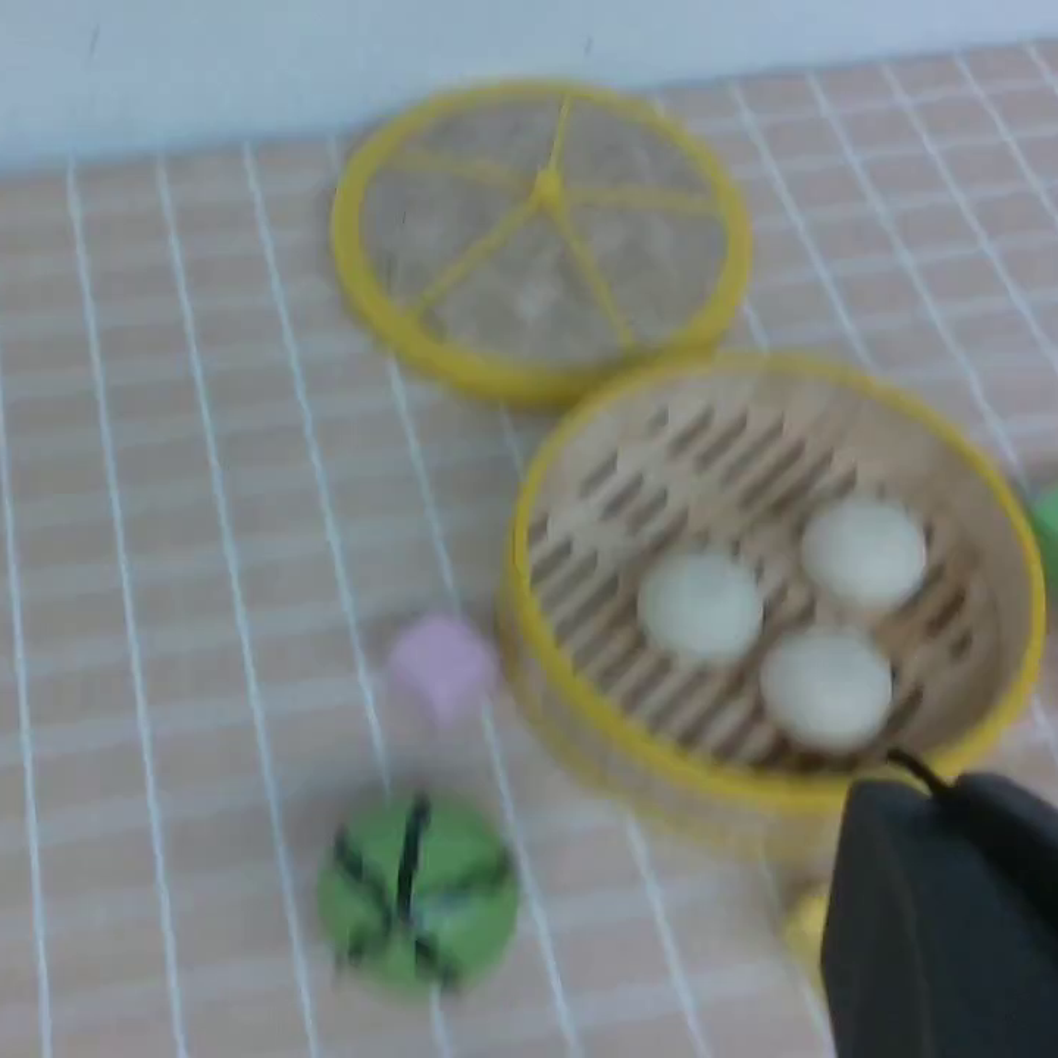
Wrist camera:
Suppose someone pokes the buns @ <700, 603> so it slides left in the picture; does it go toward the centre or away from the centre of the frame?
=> toward the centre
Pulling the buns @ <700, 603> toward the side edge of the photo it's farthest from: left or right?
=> left
